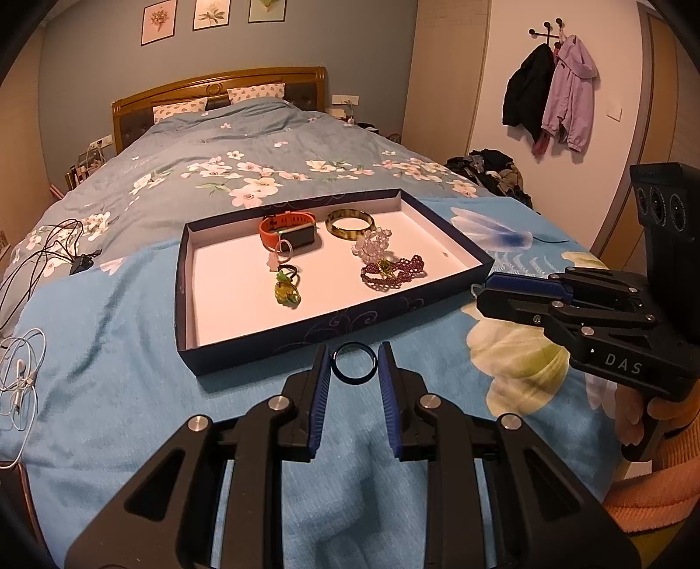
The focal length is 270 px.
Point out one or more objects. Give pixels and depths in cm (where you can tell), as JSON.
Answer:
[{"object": "amber bangle", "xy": [350, 224]}, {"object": "dark blue ring", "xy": [353, 382]}, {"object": "dark blue tray", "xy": [306, 339], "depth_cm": 19.4}, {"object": "blue floral quilt", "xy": [245, 166]}, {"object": "orange watch", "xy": [290, 229]}, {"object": "purple bead bracelet", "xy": [394, 270]}]

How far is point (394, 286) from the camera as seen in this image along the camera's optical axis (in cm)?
26.1

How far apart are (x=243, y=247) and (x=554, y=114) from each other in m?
1.634

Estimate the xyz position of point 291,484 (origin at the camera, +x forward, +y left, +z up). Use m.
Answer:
(0.121, 0.036, -0.117)

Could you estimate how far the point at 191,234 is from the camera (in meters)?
0.273

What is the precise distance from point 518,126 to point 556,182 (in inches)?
18.09

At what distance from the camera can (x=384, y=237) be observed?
0.281 meters

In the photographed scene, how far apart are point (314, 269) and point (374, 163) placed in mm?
765

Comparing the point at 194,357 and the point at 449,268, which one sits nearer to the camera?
the point at 194,357

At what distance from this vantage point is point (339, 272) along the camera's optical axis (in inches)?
10.55

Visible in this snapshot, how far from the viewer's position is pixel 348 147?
3.329 ft

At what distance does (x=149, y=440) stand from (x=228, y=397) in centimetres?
7.1

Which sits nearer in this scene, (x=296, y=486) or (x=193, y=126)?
(x=296, y=486)

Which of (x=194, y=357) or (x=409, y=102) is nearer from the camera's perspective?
(x=194, y=357)

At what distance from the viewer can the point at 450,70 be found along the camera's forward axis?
5.196 ft

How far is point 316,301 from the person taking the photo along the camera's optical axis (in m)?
0.236

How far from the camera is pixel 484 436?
6.5 centimetres

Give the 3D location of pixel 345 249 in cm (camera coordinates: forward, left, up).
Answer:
(29.8, 0.8, 3.7)
